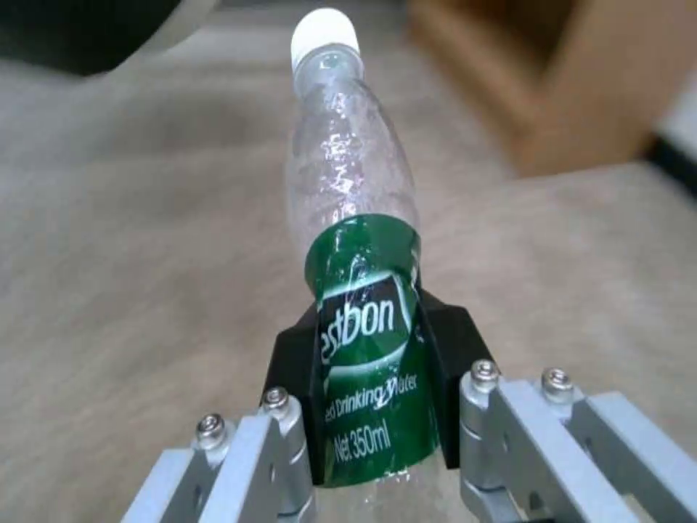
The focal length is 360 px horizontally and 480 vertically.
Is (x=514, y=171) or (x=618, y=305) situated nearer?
(x=618, y=305)

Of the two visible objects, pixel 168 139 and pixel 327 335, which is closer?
pixel 327 335

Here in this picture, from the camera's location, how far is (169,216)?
363mm

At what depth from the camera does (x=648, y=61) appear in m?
0.52

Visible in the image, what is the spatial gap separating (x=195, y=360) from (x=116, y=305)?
0.08m

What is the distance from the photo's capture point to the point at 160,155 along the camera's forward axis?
0.41 meters

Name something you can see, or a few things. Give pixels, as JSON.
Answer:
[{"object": "clear green-labelled bottle", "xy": [356, 240]}]

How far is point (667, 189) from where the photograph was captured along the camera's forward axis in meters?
0.58

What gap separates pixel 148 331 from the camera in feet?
0.96

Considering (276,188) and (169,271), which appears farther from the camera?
(276,188)

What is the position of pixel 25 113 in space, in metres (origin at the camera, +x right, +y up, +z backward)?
(-0.372, 0.123, -0.407)

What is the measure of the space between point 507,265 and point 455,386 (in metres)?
0.36

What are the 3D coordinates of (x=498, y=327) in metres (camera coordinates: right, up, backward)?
(0.151, -0.054, -0.361)

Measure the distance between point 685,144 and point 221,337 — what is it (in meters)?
0.76

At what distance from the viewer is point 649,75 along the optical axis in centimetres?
53.7

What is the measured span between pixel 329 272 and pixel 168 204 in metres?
0.32

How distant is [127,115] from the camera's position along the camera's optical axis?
1.441ft

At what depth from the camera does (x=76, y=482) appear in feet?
0.75
